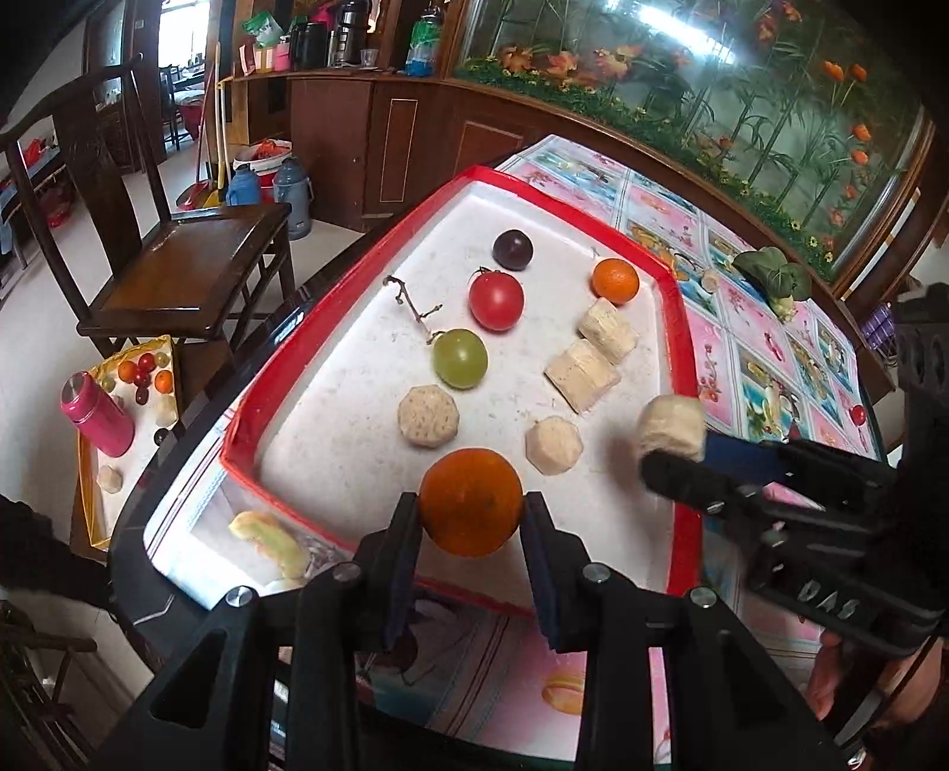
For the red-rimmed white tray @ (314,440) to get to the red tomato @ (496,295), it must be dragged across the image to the right.
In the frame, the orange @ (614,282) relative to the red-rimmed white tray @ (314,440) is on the right.
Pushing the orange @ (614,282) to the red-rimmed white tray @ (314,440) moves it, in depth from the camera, closer
